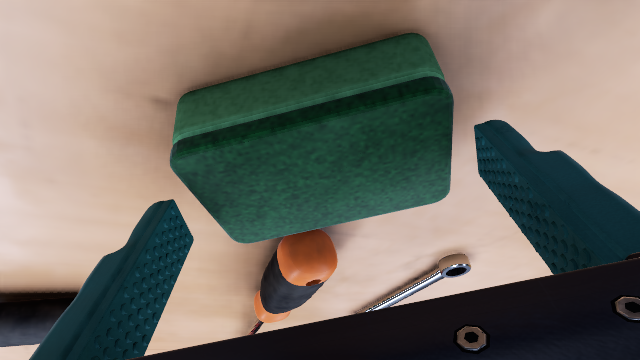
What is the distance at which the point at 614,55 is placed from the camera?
0.16 m

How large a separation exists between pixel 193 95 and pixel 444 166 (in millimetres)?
95

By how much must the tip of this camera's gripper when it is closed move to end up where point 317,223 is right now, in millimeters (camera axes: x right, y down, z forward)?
(-3, 16, 22)

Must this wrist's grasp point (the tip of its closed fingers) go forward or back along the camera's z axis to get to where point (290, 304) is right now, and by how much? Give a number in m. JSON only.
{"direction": "forward", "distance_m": 0.097}

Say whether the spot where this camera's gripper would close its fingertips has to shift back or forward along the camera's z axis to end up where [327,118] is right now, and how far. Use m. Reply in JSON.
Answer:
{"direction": "back", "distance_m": 0.025}

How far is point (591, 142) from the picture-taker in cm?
20.5

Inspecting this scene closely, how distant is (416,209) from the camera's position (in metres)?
0.24

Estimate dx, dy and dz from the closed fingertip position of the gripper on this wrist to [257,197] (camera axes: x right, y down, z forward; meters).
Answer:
(-0.025, 0.004, 0.003)

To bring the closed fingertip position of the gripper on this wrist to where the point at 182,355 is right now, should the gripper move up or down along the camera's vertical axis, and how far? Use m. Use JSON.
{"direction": "down", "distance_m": 0.026}

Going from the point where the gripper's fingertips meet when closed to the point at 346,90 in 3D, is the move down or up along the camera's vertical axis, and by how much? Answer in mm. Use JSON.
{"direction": "up", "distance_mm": 31}

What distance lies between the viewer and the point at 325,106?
0.13m

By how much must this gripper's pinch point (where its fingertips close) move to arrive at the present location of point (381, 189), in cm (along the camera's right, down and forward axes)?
(2.2, 0.1, 0.8)

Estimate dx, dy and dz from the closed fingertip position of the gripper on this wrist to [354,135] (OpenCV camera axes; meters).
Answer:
(0.010, -0.017, -0.018)

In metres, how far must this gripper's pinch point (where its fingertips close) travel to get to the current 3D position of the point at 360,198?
0.02

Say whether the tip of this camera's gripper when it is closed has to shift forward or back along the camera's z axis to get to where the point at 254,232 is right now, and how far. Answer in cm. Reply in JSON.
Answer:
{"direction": "forward", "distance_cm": 2.2}

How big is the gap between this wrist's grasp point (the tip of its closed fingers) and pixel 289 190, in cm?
1.3

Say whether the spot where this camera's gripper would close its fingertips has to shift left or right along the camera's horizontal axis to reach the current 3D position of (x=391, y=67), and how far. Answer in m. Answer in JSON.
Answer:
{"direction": "right", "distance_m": 0.021}

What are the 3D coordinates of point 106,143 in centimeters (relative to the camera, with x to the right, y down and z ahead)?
(-8.7, -1.5, 16.9)

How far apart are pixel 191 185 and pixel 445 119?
8.9 cm

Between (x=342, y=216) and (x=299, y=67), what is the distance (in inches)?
2.52
